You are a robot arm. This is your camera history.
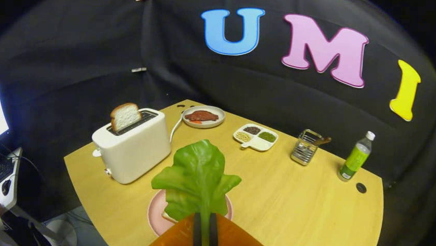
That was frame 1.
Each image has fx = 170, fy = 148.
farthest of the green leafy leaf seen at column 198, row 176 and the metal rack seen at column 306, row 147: the metal rack
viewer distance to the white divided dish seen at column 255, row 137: 25.2 inches
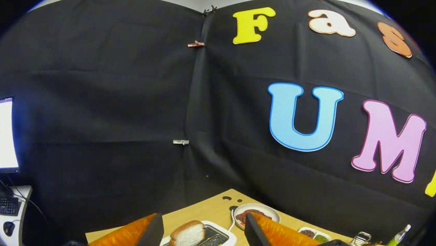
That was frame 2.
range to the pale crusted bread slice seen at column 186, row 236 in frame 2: 9.7 inches
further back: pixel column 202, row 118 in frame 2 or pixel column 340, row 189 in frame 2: pixel column 202, row 118 in frame 2
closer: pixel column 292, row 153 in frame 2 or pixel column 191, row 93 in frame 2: pixel column 292, row 153 in frame 2
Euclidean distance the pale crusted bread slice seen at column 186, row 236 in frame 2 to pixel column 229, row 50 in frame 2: 40.2 inches
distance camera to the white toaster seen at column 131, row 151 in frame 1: 15.2 inches
